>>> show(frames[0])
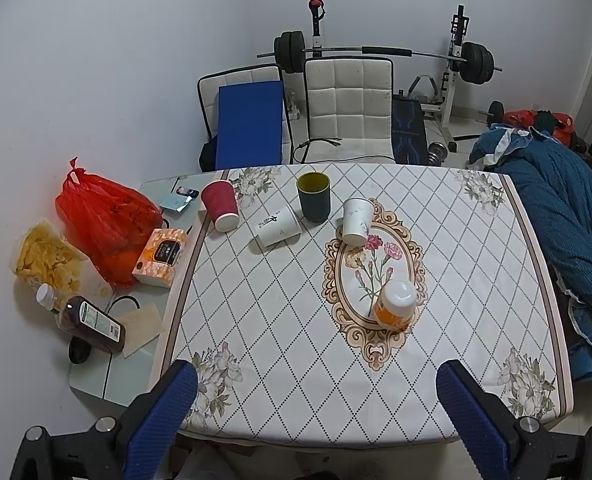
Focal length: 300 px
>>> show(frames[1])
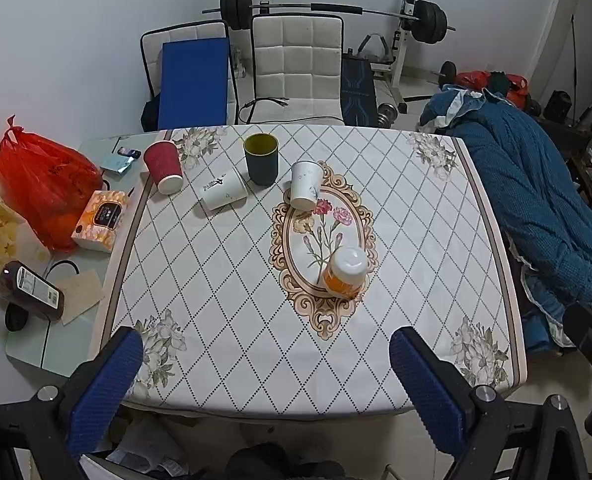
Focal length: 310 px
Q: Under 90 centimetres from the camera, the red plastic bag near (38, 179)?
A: Yes
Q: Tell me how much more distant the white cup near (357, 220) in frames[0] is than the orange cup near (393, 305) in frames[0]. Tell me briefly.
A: 14.8 centimetres.
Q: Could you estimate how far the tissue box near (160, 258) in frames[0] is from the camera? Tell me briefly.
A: Estimated at 61.5 centimetres.
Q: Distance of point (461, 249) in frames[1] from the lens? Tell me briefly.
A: Point (461, 249) in frames[1] sits about 59.8 centimetres away.
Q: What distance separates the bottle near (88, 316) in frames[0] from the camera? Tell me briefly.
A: 45.3 centimetres from the camera.
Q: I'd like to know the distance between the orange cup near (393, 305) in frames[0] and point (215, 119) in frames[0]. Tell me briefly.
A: Just about 125.1 centimetres.
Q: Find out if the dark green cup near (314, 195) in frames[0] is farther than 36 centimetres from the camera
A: Yes
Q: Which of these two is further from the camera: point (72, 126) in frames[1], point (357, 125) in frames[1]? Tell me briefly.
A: Point (357, 125) in frames[1] is farther.
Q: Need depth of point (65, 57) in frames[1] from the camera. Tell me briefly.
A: About 57.8 centimetres.
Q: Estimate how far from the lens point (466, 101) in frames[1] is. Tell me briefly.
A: It's 146.5 centimetres away.
